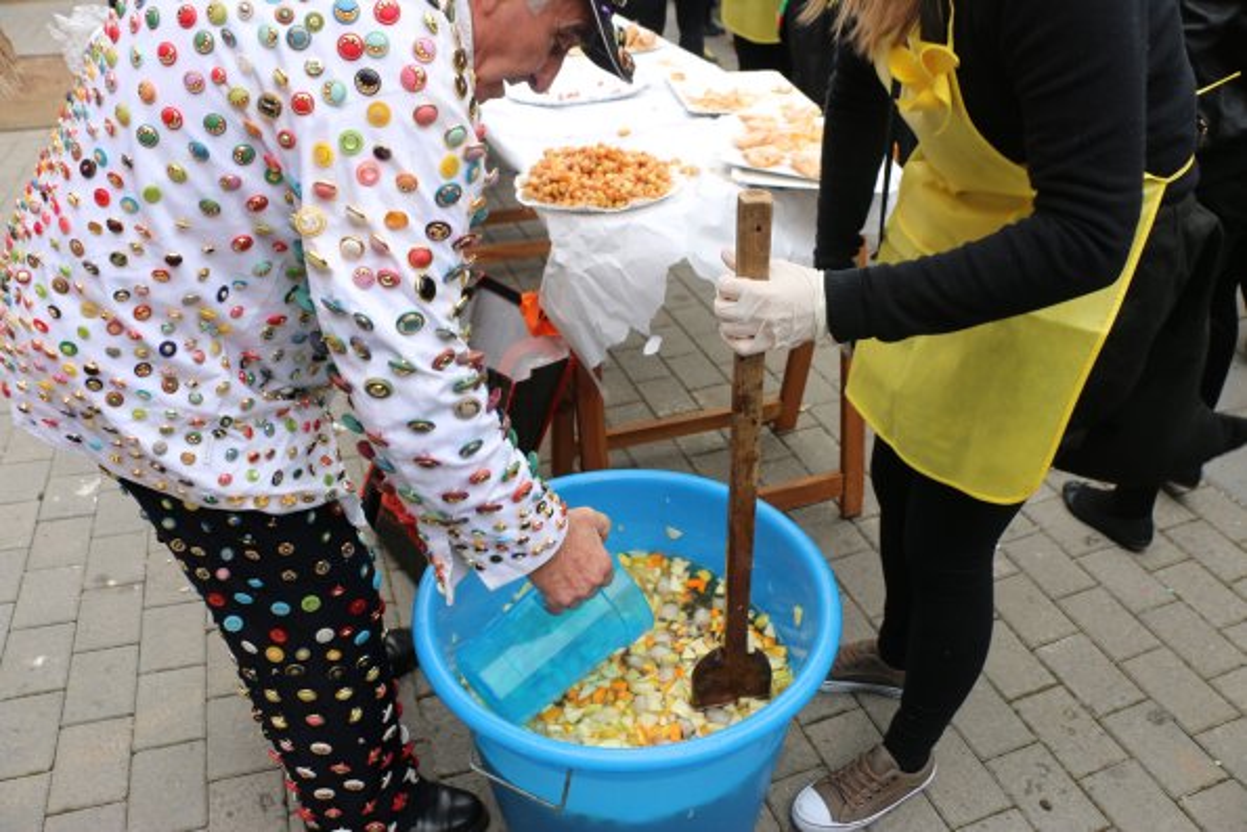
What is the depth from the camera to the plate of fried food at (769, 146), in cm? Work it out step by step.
Opposite edges: (727, 142), (821, 142)
True size parallel to the image plane ≈ 25.0 cm
Apparent size = 821 - 727 = 94 px
Focal length ≈ 980 px
Distance from the camera = focal length * true size / apparent size = 980 * 25.0 / 94 = 260.6 cm
